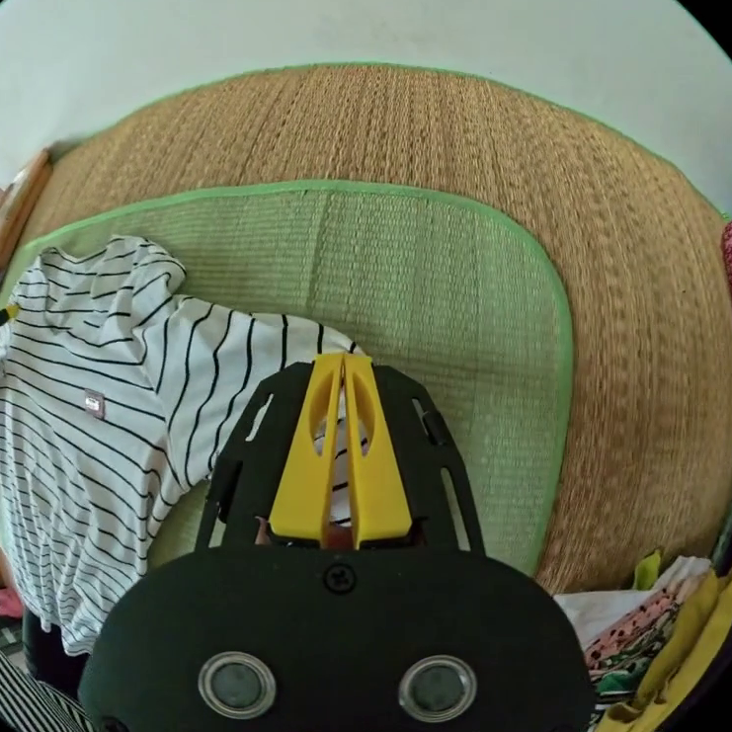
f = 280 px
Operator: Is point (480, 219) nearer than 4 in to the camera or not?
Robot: No.
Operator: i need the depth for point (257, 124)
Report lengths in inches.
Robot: 11.9 in.
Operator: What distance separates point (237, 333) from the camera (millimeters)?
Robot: 223 mm.
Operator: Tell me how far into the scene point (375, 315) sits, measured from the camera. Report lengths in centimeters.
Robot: 25.7 cm.
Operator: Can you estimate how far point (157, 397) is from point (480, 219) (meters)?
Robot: 0.389 m.
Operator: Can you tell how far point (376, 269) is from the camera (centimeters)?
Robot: 26.3 cm.
